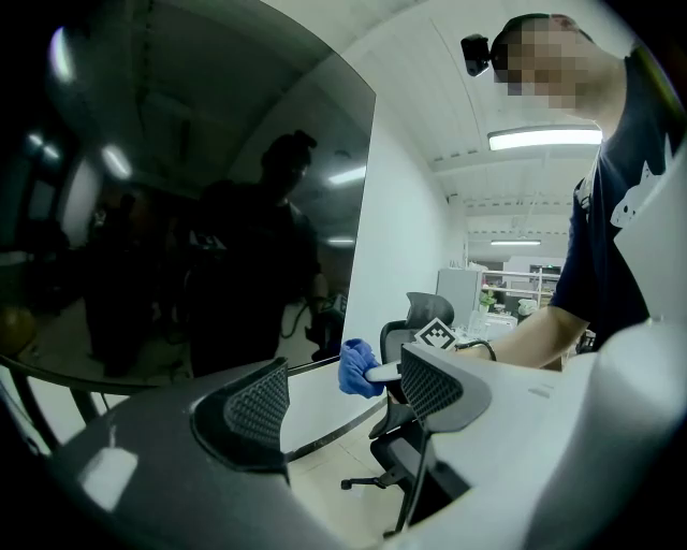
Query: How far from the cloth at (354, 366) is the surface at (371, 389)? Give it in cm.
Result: 5.4
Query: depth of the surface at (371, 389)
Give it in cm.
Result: 26.0
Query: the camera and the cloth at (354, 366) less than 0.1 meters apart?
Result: No
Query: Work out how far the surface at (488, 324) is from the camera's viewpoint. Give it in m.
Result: 1.073
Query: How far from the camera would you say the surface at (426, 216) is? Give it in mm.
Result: 1652
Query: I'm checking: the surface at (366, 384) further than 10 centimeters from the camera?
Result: Yes
